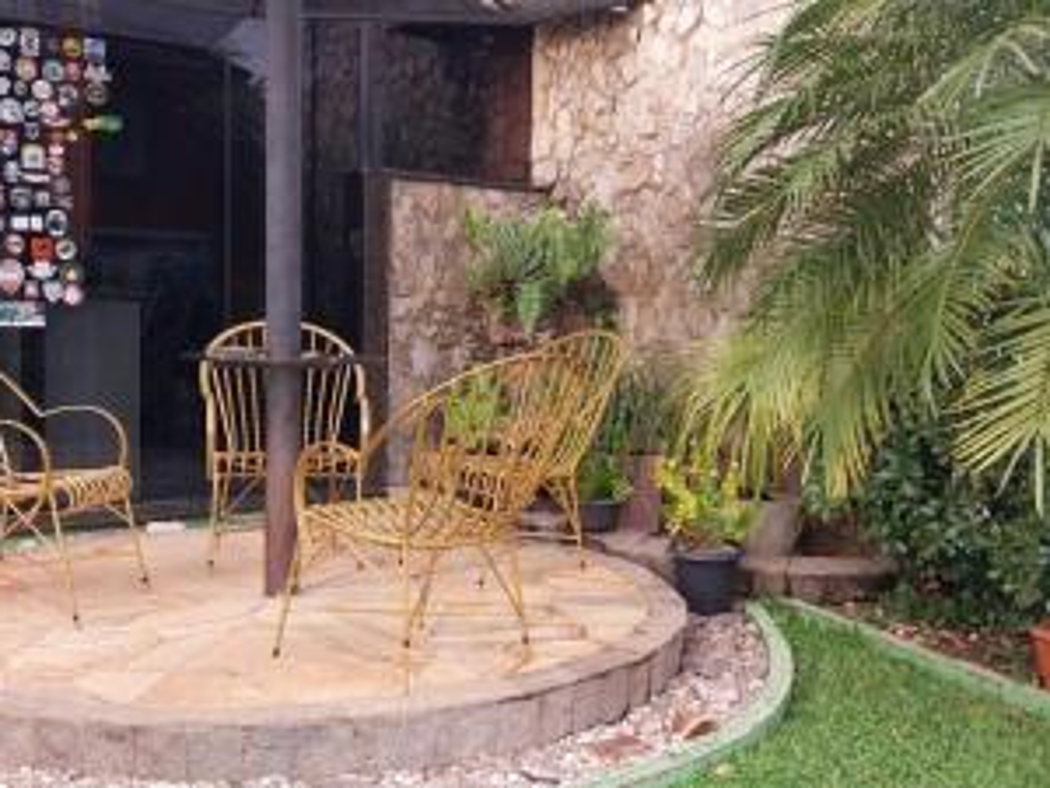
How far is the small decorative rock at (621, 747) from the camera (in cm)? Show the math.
Opposite edges: (592, 755), (642, 739)
Actual size ≈ 13.6 cm
Size in the image = √((642 - 592)² + (755 - 739)²) = 52 px
Focal length ≈ 1240 px
Distance = focal length × actual size / size in the image = 1240 × 13.6 / 52 = 324.3 cm
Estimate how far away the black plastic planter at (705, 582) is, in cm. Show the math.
Opposite edges: (672, 577), (740, 577)
Actual size ≈ 25.0 cm
Size in the image = 740 - 672 = 68 px
Distance = focal length × actual size / size in the image = 1240 × 25.0 / 68 = 455.9 cm
